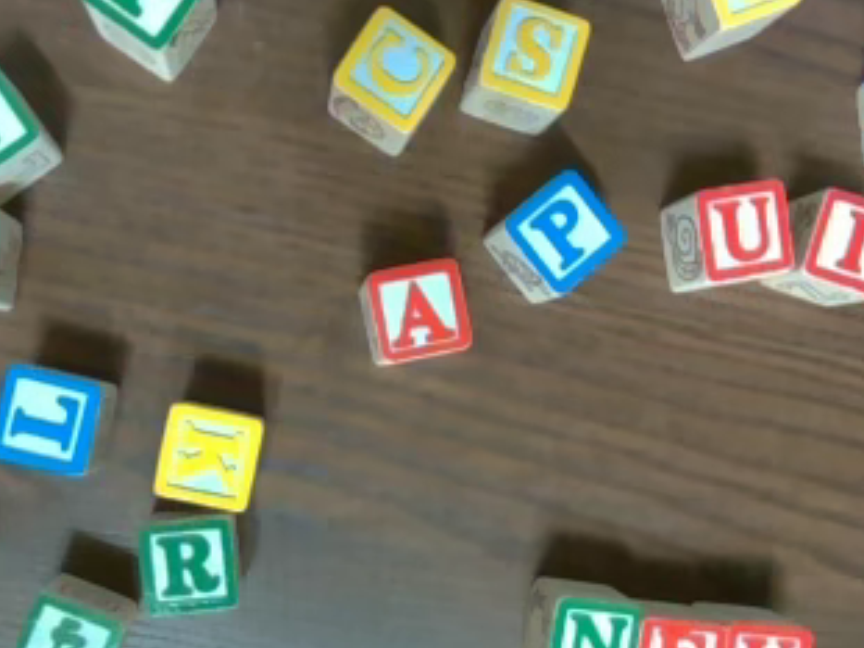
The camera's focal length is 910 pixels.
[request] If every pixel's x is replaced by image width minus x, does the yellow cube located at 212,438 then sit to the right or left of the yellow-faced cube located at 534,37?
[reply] right
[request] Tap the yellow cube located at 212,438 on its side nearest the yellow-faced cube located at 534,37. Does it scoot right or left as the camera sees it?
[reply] left
